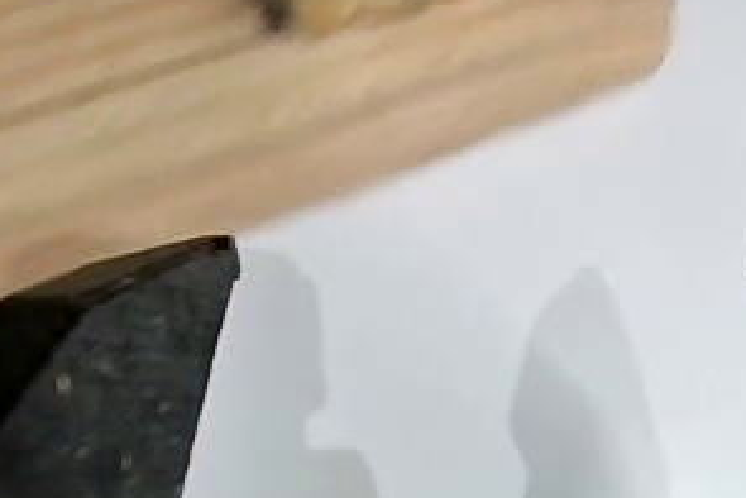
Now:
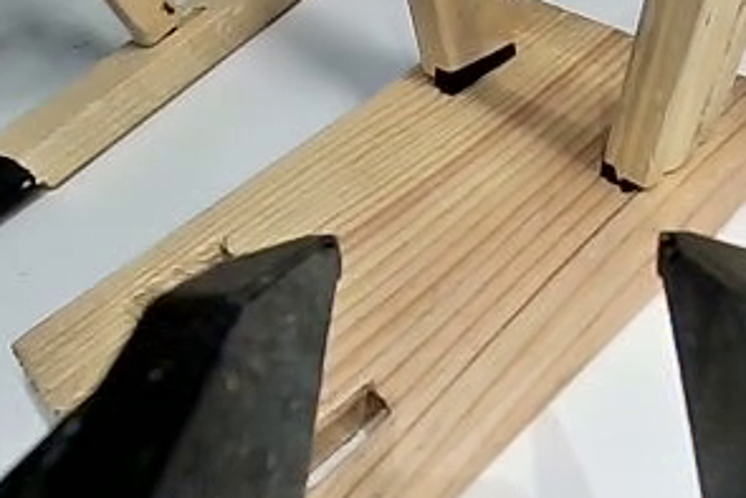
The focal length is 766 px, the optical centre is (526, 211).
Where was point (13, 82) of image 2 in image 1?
out of view
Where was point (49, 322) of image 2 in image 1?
out of view
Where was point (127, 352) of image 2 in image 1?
on the gripper
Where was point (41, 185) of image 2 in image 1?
out of view
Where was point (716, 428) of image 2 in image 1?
on the gripper
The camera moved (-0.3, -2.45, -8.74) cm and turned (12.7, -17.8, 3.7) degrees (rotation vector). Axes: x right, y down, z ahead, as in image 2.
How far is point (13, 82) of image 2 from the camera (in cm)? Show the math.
Match in image 1: out of view, so can't triangulate
Depth ≈ 38.3 cm
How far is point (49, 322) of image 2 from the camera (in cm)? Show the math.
Match in image 1: out of view, so can't triangulate
Depth ≈ 23.9 cm
